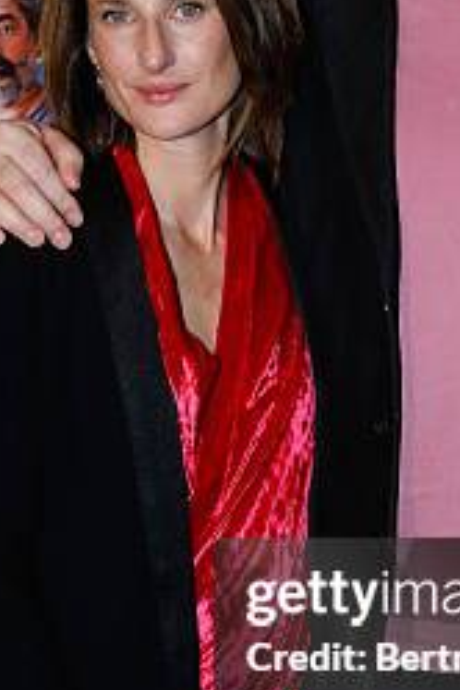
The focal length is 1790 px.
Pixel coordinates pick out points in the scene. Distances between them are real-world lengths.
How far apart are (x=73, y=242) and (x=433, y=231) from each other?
40cm

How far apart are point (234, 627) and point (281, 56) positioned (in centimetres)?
51

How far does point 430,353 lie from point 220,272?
0.24 meters

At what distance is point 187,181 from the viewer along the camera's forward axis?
1.60 meters

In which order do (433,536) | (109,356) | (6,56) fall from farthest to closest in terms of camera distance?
1. (6,56)
2. (433,536)
3. (109,356)

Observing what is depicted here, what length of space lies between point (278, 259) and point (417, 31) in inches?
11.6

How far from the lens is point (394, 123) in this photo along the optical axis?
1729mm

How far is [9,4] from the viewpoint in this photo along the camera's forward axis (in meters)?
2.54

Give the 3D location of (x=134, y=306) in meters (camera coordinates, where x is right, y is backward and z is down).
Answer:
(-0.08, -1.48, -0.03)

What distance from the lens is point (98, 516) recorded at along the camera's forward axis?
148 cm

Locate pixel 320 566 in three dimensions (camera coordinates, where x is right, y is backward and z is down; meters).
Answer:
(0.08, -1.63, 0.20)

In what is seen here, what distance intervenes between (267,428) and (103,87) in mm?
335

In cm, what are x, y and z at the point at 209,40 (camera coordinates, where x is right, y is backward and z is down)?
(-2, -154, -26)

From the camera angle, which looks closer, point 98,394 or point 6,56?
point 98,394

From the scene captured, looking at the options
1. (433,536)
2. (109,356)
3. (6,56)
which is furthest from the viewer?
(6,56)

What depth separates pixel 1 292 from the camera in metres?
1.44

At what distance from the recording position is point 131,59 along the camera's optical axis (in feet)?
5.01

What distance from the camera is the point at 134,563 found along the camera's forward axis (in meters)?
1.49

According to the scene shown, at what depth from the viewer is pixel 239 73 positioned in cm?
158

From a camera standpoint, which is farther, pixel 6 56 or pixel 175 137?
pixel 6 56

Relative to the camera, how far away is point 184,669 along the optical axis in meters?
1.51

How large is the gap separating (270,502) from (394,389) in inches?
8.3

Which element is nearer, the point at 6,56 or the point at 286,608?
the point at 286,608
